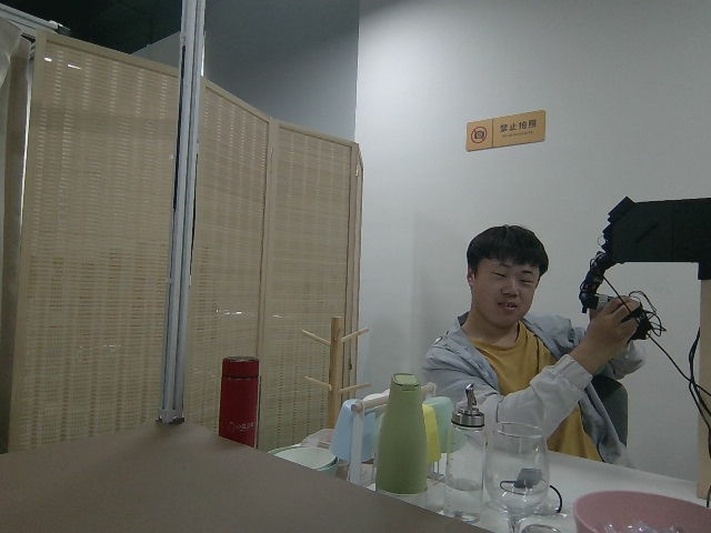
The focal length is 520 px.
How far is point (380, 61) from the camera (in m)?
3.032
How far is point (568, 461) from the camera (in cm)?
111.4
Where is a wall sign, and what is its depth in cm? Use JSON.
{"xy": [522, 128], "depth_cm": 249.0}
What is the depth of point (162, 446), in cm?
78.2
